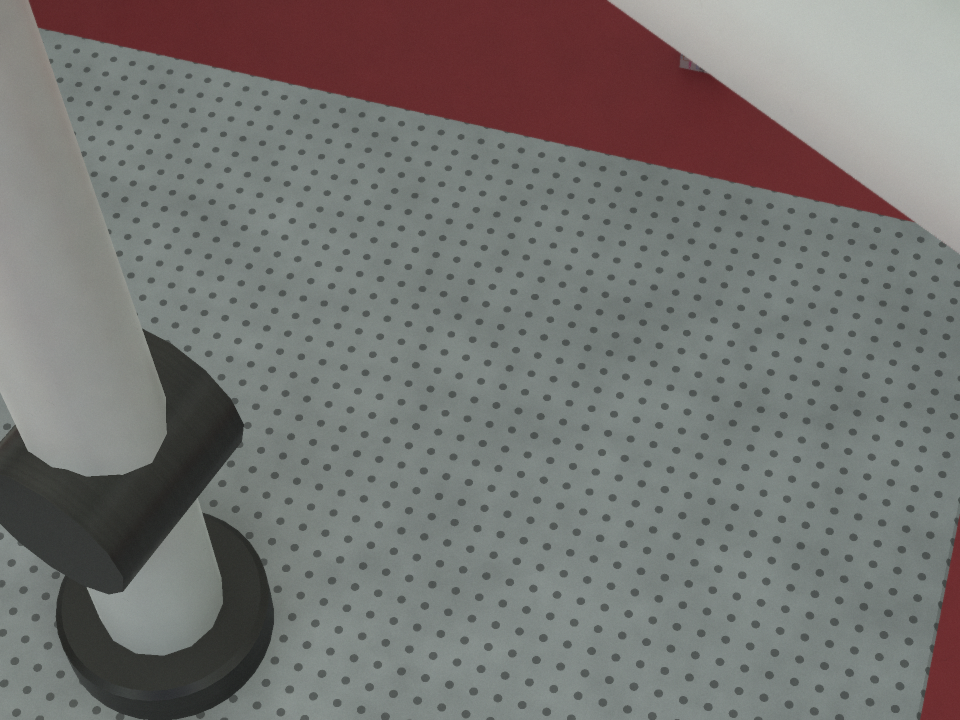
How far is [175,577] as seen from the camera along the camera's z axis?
97.5cm

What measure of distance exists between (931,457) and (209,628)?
1.432 ft

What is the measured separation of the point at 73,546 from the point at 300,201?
0.410 meters

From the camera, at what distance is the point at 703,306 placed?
47.12 inches

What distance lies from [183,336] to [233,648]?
239mm

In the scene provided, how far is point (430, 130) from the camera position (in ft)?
4.205

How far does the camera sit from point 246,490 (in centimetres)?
113.0

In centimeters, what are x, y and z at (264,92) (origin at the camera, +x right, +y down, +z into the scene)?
(-14.8, -18.4, 130.4)

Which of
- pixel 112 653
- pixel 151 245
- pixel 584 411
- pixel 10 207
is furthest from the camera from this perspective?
pixel 151 245

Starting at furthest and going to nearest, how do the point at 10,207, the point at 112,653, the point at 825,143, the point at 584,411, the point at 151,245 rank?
the point at 151,245 → the point at 584,411 → the point at 112,653 → the point at 10,207 → the point at 825,143

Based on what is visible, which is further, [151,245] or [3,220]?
[151,245]

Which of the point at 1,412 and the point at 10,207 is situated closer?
the point at 10,207

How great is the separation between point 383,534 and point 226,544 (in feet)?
0.314

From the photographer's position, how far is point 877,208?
2.399 metres

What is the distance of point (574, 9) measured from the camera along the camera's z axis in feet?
8.529

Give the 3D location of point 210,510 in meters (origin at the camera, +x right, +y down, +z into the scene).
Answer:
(-0.159, 0.089, 1.123)

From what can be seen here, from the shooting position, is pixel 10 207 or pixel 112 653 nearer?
pixel 10 207

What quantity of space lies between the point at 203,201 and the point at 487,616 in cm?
35.6

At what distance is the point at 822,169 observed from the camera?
2436mm

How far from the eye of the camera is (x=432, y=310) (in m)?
1.200

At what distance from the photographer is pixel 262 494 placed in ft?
3.703

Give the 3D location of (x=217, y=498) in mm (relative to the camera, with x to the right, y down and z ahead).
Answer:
(-156, 82, 1128)

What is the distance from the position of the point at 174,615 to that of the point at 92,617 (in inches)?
2.74
